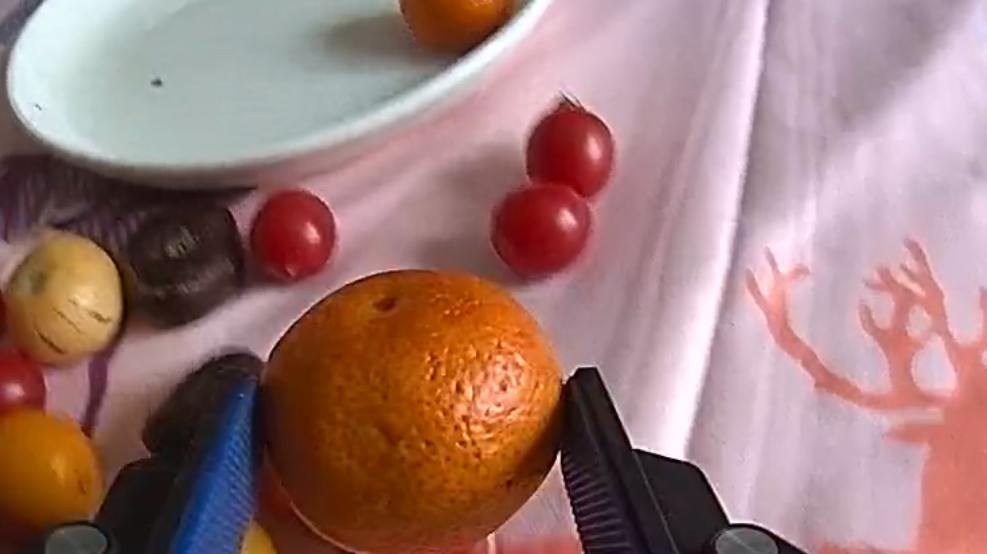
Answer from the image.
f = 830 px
Input: Measured side to side, is the tomato at <539, 226> larger than 6 centimetres?
Output: no
Input: Could you tell me how far apart the tomato at <539, 226> and the white plate at <225, 50> really are? Answer in a sentence.
Output: The tomato at <539, 226> and the white plate at <225, 50> are 20.0 centimetres apart.
Input: ok so the tomato at <539, 226> and the white plate at <225, 50>, which one is further away from the camera in this shot
Answer in a sentence.
Output: Of the tomato at <539, 226> and the white plate at <225, 50>, the one sitting further away is the white plate.
